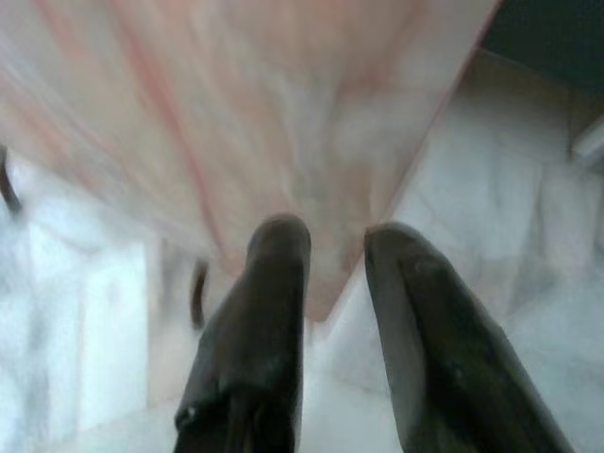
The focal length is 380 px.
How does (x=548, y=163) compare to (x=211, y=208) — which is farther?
(x=548, y=163)

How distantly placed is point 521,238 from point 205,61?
829 millimetres

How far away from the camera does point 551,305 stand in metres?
0.771

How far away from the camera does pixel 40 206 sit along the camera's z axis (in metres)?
0.812

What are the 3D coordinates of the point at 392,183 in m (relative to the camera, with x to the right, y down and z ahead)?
(0.048, -0.019, 0.200)

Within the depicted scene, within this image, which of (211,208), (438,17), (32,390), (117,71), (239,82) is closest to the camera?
(438,17)

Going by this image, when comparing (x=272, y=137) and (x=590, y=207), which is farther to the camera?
(x=590, y=207)

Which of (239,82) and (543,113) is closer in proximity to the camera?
(239,82)

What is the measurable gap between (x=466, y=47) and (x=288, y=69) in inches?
2.96

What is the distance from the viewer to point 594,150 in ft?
2.877

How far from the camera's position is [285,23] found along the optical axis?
0.152 metres

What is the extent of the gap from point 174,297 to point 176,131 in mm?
531

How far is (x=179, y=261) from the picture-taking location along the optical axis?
76.0 centimetres

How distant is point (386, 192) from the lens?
208mm

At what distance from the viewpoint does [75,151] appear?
1.303ft

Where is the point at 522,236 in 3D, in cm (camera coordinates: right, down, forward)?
(48.2, 3.6, 82.5)

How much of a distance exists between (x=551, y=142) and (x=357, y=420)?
790 mm

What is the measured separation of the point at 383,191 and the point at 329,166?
0.106 ft

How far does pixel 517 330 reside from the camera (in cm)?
74.4

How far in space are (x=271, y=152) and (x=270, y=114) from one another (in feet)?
0.100

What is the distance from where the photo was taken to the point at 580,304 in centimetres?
77.5

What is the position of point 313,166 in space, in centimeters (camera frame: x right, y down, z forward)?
(0.8, -3.0, 21.9)

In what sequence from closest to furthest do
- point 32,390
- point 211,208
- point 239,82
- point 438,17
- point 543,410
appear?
point 543,410 → point 438,17 → point 239,82 → point 211,208 → point 32,390
